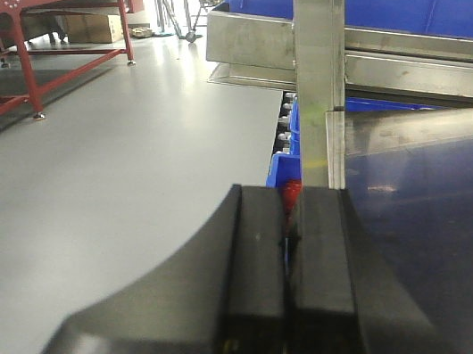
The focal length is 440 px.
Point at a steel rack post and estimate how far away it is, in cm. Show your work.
Pixel: (319, 41)
Edges: (296, 57), (344, 57)
Apparent size = 344 − 296 = 48 px
True size ≈ 6.2 cm
Distance from the camera = focal length × true size / apparent size = 440 × 6.2 / 48 = 56.8 cm
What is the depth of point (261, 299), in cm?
7.7
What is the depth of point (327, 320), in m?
0.072
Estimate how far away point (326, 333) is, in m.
0.072
